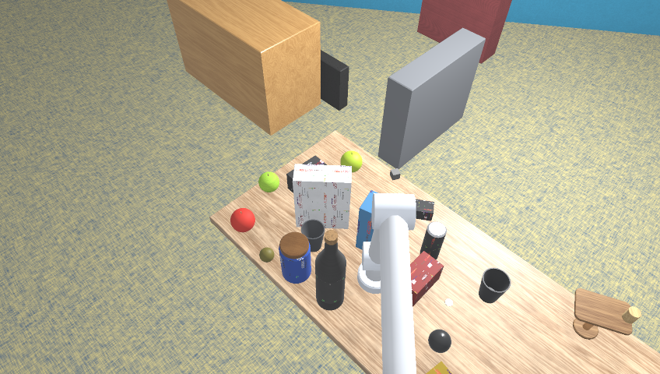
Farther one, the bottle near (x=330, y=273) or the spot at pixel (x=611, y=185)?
spot at pixel (x=611, y=185)
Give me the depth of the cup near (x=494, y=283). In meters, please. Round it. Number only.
1.3
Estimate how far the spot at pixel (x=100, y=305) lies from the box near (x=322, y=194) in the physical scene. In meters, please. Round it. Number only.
1.3
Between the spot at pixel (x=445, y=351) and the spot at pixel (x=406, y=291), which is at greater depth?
spot at pixel (x=445, y=351)
